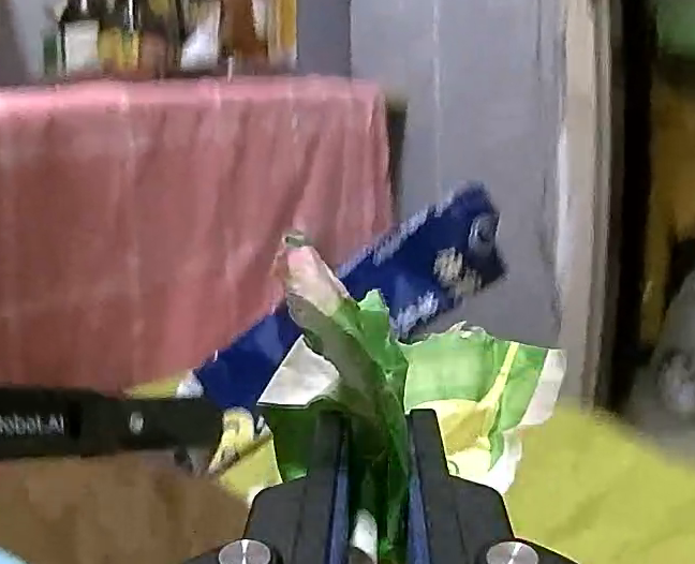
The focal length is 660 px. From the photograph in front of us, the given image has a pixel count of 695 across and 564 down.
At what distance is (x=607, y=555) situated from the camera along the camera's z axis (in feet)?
0.949

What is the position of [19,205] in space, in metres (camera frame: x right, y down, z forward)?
(-0.215, -0.049, 0.394)

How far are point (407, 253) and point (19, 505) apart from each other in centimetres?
27.5

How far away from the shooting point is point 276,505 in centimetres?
9.5

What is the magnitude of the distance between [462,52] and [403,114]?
0.113 m

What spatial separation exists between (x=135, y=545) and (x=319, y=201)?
1.389 feet

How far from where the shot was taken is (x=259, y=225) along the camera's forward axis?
59.3 centimetres

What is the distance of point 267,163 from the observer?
1.944ft

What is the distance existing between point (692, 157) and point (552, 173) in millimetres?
960

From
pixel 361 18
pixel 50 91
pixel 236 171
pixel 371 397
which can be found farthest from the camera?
pixel 361 18

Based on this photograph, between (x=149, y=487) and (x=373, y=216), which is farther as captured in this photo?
(x=373, y=216)

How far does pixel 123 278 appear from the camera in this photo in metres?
0.477

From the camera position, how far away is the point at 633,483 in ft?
1.145

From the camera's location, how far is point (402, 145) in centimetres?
84.2

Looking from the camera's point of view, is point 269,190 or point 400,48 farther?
point 400,48

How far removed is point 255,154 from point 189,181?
0.085m

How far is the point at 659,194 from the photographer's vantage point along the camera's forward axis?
4.952ft

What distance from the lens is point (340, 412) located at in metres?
0.115

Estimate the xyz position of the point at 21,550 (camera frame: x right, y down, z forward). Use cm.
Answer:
(-17.0, 14.1, 29.4)

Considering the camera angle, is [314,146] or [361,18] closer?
[314,146]

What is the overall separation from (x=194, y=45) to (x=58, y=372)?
0.540 m

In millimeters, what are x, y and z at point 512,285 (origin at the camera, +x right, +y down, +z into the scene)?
(207, 5, 815)

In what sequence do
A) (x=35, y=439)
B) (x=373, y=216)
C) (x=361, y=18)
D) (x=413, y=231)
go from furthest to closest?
(x=361, y=18)
(x=373, y=216)
(x=413, y=231)
(x=35, y=439)
